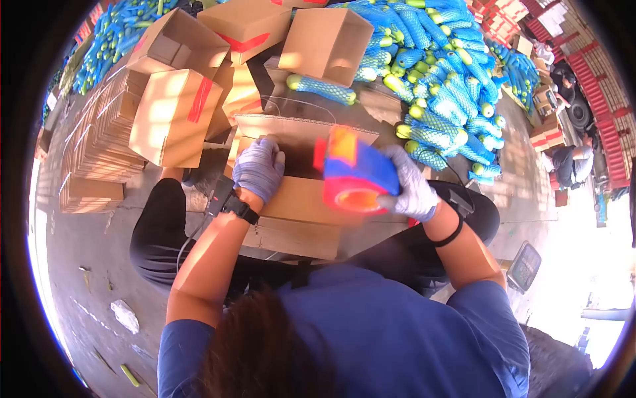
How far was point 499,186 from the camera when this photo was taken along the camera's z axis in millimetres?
968

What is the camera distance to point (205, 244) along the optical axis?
0.284m

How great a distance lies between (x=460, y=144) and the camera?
2.594 feet

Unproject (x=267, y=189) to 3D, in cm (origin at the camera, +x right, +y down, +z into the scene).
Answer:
(-12.1, -2.3, 34.7)

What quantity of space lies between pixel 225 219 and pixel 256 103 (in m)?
0.545

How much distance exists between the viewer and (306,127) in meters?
0.350

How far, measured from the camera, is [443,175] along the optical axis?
0.887 meters

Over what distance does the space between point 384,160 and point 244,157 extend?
251mm

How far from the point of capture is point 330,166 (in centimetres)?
24.7

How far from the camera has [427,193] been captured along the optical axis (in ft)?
1.007

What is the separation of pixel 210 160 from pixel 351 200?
26.07 inches

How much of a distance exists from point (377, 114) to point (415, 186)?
667mm

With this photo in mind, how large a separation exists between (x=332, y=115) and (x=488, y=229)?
2.347ft

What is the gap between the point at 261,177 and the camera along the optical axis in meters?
0.340

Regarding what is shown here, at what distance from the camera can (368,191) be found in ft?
0.963

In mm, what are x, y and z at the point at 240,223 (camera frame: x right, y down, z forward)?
(-162, 35, 317)

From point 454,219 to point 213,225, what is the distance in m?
0.423

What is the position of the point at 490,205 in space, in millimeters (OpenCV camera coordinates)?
(398, 7, 415)
